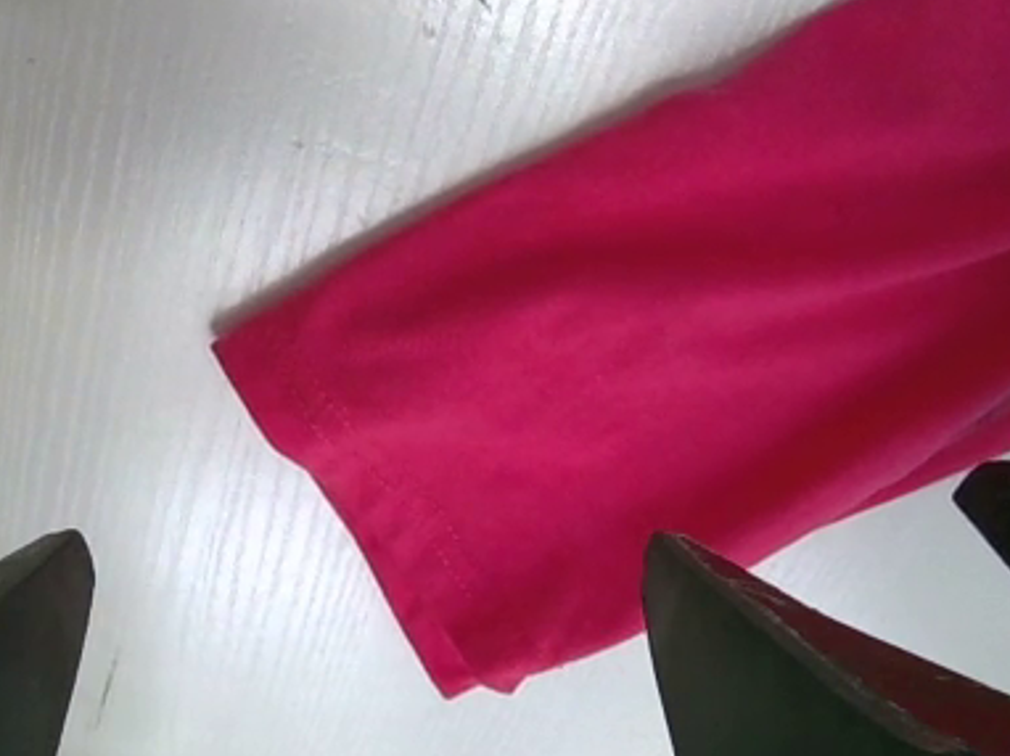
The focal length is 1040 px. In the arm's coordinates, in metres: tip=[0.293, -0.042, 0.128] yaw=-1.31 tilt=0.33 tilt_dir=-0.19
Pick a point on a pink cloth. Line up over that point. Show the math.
Pink cloth: pixel (863, 265)
Where the gripper would land: (297, 242)
Error right in the image ~ 0.129 m
Error up in the image ~ -0.004 m
Image right, in the arm's axes = (cos(yaw), sin(yaw)) = (cos(-1.31), sin(-1.31)) = (0.258, -0.966)
Image up, in the arm's axes = (-sin(yaw), cos(yaw)) = (0.966, 0.258)
Move = error right * image right + error up * image up = 0.129 * (0.258, -0.966) + (-0.004) * (0.966, 0.258) = (0.029, -0.126) m
Target = tip + move = (0.293, -0.042) + (0.029, -0.126) = (0.322, -0.168) m
Length of the move = sqrt(0.029**2 + (-0.126)**2) = 0.129 m
Lined up before the move (within 0.02 m)? 0.129 >= 0.02, so no
